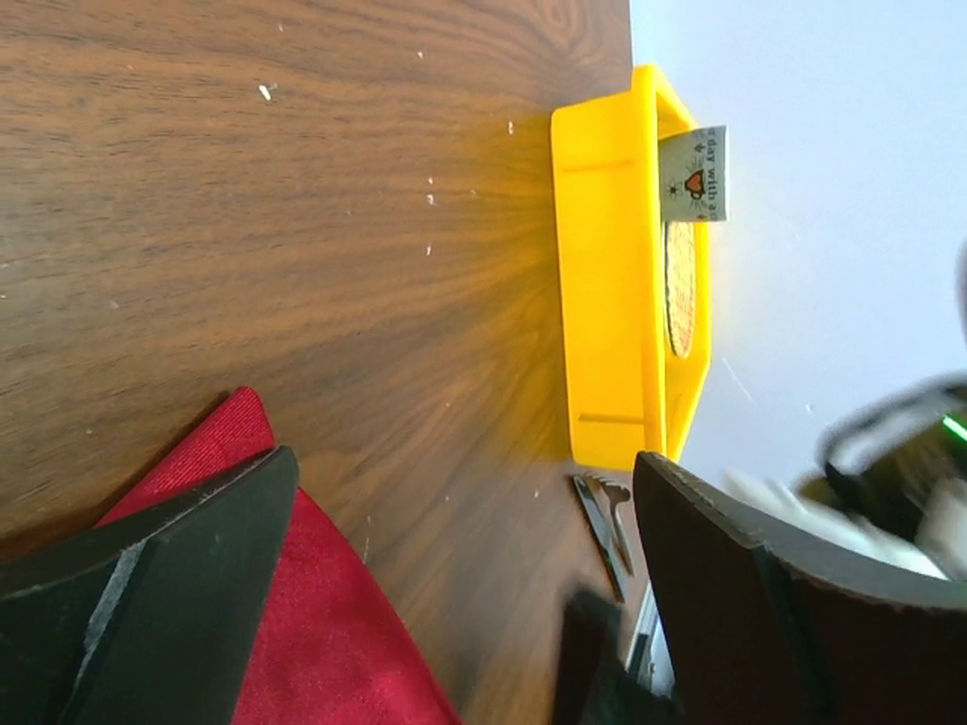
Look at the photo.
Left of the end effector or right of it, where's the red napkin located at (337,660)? Relative to my fingers, the red napkin is on my left.
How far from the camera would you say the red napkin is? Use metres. The red napkin is at a depth of 0.167 metres.
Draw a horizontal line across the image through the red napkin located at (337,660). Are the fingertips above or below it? The fingertips appear above the red napkin located at (337,660) in the image.
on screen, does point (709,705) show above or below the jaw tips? In the shot, point (709,705) is below the jaw tips.
